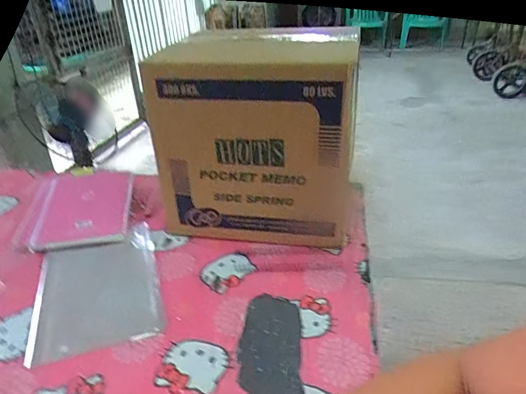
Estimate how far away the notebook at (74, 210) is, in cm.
79.3
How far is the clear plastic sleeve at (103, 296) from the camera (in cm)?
62.3
